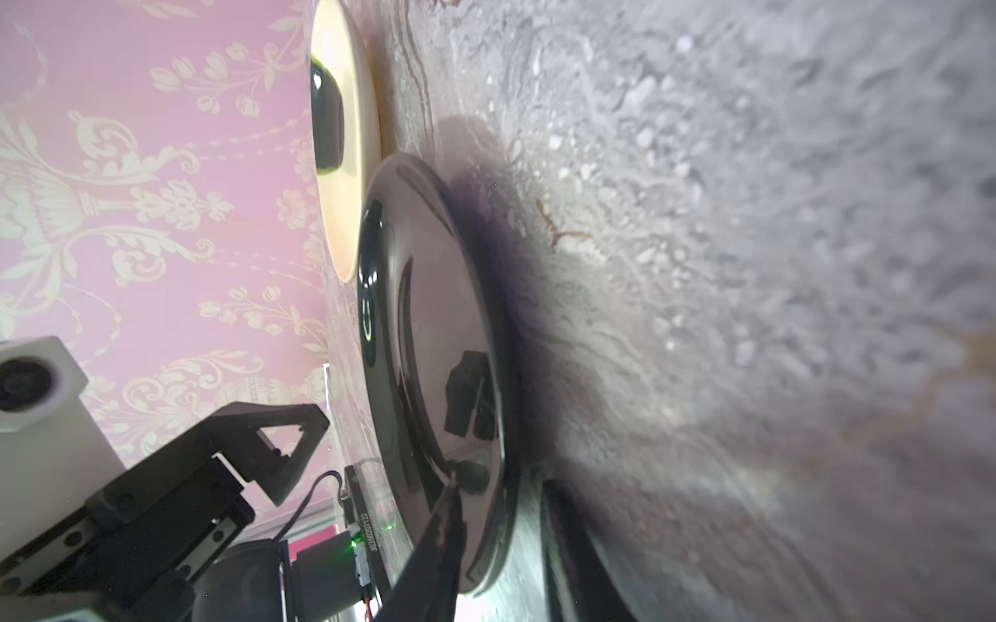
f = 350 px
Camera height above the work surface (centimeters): 6.0
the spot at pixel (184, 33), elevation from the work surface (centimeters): 11.2
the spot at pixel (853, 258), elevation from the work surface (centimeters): 0.0
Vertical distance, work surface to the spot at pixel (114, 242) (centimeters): 21.1
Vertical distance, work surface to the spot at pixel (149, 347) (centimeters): 20.6
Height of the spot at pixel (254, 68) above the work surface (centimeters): 4.9
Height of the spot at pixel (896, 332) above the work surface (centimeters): 0.0
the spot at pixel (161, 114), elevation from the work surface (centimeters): 14.6
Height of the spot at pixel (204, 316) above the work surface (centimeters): 14.4
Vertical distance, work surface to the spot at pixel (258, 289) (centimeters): 7.7
